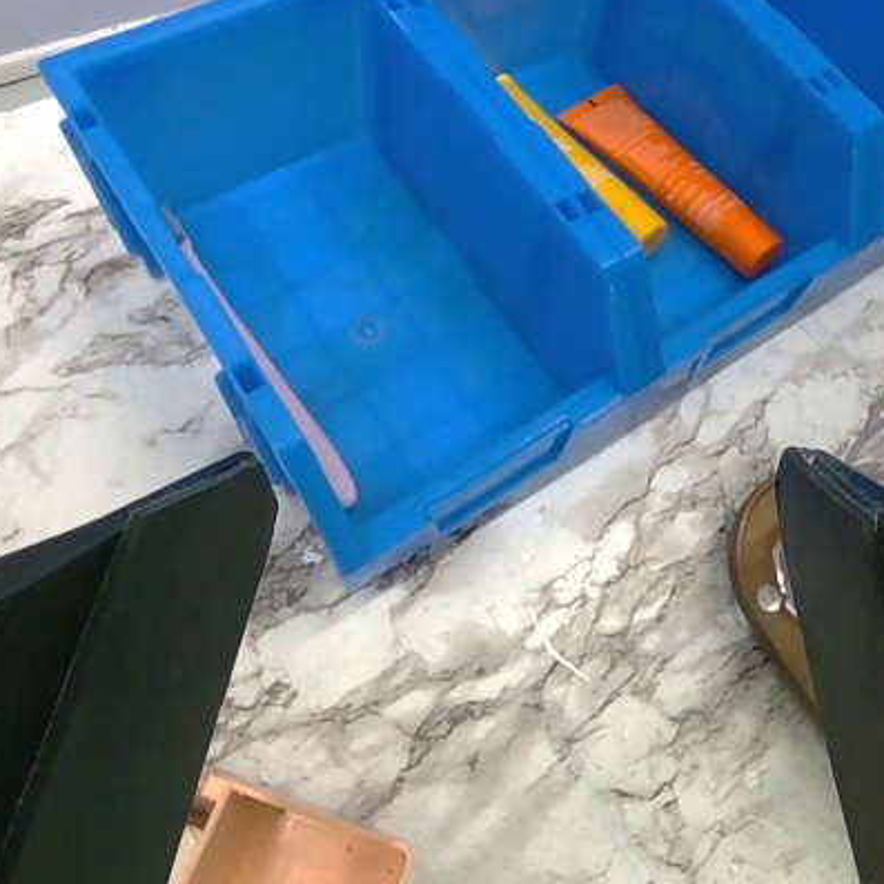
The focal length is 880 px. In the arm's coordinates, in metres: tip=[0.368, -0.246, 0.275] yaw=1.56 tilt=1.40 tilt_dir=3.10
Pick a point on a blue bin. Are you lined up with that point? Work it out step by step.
Blue bin: at (415, 272)
Spot straight below the gripper: (447, 702)
Gap right in the image ≈ -0.030 m
Gap up in the image ≈ 0.211 m
Image right, in the arm's axes = (cos(yaw), sin(yaw)) = (cos(1.56), sin(1.56)) = (0.011, 1.000)
Image up, in the arm's axes = (-sin(yaw), cos(yaw)) = (-1.000, 0.011)
Move = gap right × image right + gap up × image up = -0.030 × (0.011, 1.000) + 0.211 × (-1.000, 0.011) = (-0.211, -0.028) m
Goal = tip + move = (0.368, -0.246) + (-0.211, -0.028) = (0.157, -0.274) m
Length of the move = √((-0.211)² + (-0.028)²) = 0.213 m
Lined up (within 0.02 m)? 0.213 ≥ 0.02, so no
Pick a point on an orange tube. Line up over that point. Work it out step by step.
Orange tube: at (609, 116)
Spot straight below the gripper: (447, 702)
Gap right in the image ≈ 0.074 m
Gap up in the image ≈ 0.325 m
Image right, in the arm's axes = (cos(yaw), sin(yaw)) = (cos(1.56), sin(1.56)) = (0.011, 1.000)
Image up, in the arm's axes = (-sin(yaw), cos(yaw)) = (-1.000, 0.011)
Move = gap right × image right + gap up × image up = 0.074 × (0.011, 1.000) + 0.325 × (-1.000, 0.011) = (-0.324, 0.078) m
Goal = tip + move = (0.368, -0.246) + (-0.324, 0.078) = (0.044, -0.168) m
Length of the move = √((-0.324)² + 0.078²) = 0.333 m
Lined up to begin with (within 0.02 m)? 0.333 ≥ 0.02, so no
